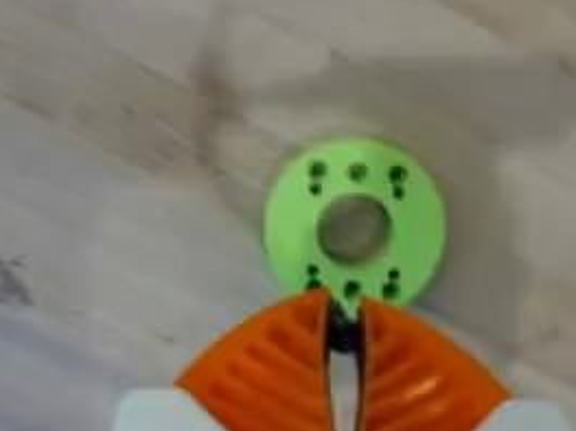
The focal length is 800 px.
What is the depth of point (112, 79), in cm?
38.1
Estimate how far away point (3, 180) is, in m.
0.392
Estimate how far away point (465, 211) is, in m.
0.403
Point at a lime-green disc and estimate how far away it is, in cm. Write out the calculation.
Position in the image: (349, 169)
Opposite edges: (266, 227), (443, 227)
Size in the image = 443 - 266 = 177 px
Physical size ≈ 8.5 cm
Distance from the camera = focal length × physical size / size in the image = 800 × 8.5 / 177 = 38.4 cm
